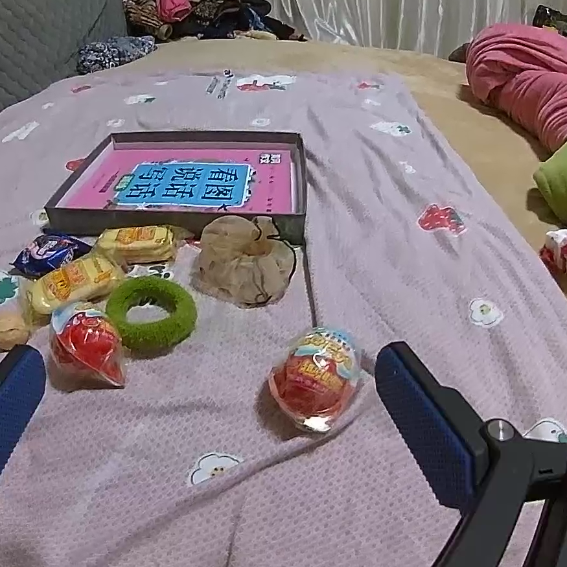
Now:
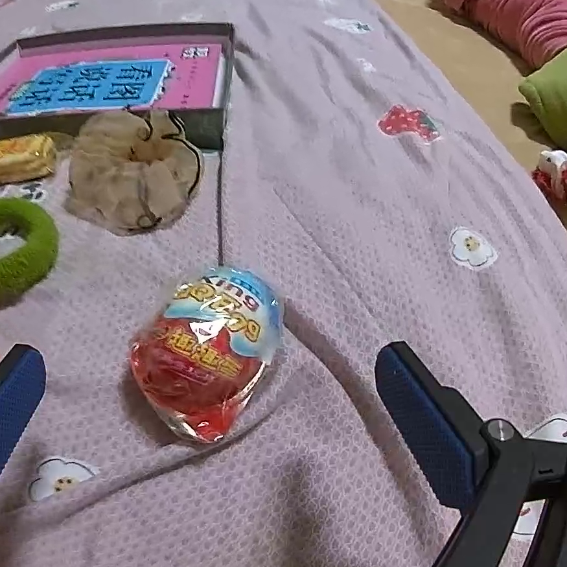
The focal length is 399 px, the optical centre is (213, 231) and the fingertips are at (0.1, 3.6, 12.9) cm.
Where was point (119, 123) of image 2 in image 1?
[235, 225]
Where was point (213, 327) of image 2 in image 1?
[326, 359]
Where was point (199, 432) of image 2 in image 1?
[315, 426]
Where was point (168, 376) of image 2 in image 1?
[299, 390]
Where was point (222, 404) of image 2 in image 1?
[331, 407]
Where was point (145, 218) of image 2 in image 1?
[260, 296]
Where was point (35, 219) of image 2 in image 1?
[178, 294]
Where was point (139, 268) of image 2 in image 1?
[259, 331]
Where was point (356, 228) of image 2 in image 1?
[404, 302]
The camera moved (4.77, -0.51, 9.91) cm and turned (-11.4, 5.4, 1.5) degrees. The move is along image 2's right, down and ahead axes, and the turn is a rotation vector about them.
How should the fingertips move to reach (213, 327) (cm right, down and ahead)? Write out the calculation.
Match in image 1: (326, 359)
Lens distortion: too large to triangulate
Depth ≈ 14.2 cm
Right of the camera = (x − centre x) × depth / focal length = (213 − 213) × 14.2 / 399 = 0.0 cm
Down from the camera = (y − centre y) × depth / focal length = (327 − 231) × 14.2 / 399 = 3.4 cm
Offset = (right, down, depth) − fingertips = (0.0, 3.4, 14.2) − (0.1, 3.6, 12.9) = (-0.1, -0.2, 1.3) cm
Would the fingertips close on that exact spot? maybe
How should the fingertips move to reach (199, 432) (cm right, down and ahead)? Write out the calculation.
Match in image 1: (315, 426)
Lens distortion: too large to triangulate
Depth ≈ 13.6 cm
Right of the camera ≈ -0.5 cm
Down from the camera ≈ 7.5 cm
Offset = (right, down, depth) − fingertips = (-0.5, 7.5, 13.6) − (0.1, 3.6, 12.9) = (-0.6, 3.9, 0.7) cm
Would the fingertips close on that exact spot? no
